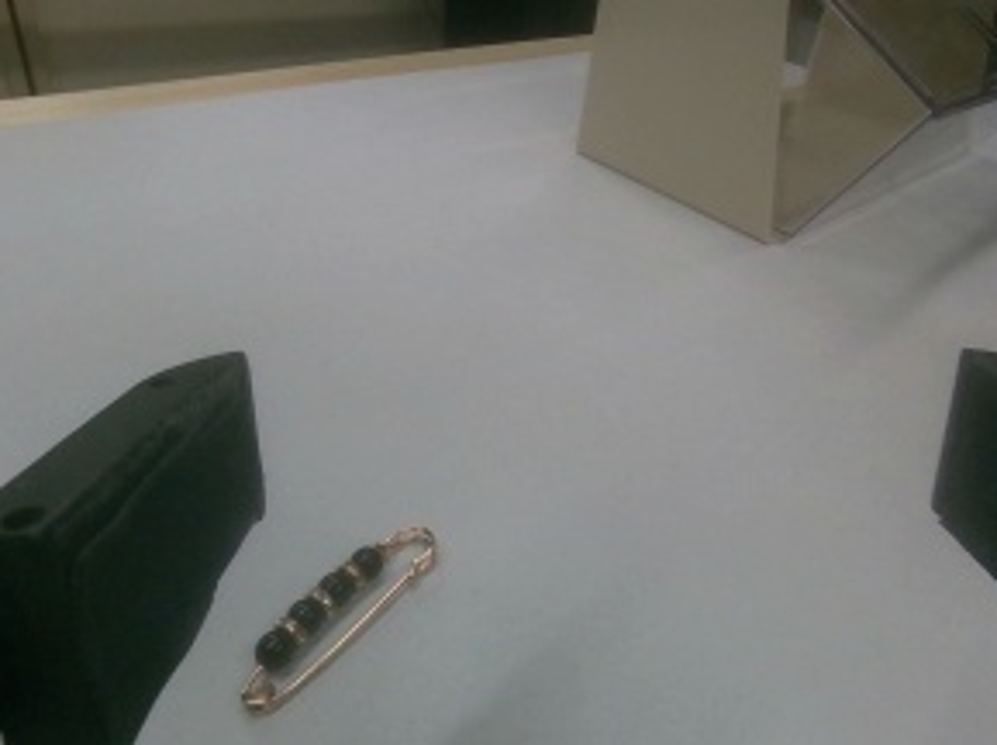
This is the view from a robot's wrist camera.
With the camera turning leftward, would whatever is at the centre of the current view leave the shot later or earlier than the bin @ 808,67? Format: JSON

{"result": "later"}

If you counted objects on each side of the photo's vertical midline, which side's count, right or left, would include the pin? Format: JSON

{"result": "left"}

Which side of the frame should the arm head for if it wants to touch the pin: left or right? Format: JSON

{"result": "left"}

